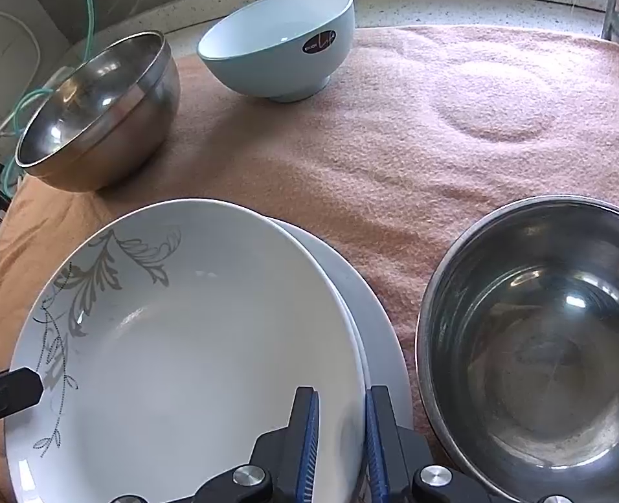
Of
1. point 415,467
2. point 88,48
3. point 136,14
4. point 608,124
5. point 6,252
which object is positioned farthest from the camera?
point 136,14

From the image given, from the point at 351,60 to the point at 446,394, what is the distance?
0.26 metres

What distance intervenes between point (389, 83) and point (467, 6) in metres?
0.22

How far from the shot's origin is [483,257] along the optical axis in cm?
13.0

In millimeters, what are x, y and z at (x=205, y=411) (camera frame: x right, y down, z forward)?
(-45, 66, 154)

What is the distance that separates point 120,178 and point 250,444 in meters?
0.22

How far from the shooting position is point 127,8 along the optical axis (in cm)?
50.1

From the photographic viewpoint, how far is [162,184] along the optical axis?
0.872 feet

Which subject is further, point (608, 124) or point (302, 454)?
point (608, 124)

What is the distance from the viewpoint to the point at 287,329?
0.15 metres

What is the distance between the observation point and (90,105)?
0.955ft

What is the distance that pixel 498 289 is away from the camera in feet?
0.45

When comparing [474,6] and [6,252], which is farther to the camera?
[474,6]

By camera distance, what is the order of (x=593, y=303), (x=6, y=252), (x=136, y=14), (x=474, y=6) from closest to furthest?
(x=593, y=303), (x=6, y=252), (x=474, y=6), (x=136, y=14)

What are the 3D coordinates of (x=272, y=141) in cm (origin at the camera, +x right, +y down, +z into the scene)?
(-2.4, -7.1, 25.2)

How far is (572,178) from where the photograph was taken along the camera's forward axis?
0.592 feet

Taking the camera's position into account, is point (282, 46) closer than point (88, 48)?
Yes

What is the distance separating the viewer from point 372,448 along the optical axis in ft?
0.29

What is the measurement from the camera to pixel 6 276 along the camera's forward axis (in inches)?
11.69

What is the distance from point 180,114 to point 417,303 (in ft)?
0.82

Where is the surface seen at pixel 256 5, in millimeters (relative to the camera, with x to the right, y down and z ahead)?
(-45, -197, 273)

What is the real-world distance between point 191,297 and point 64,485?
11.7 cm

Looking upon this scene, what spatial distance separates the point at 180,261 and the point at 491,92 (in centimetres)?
21.2
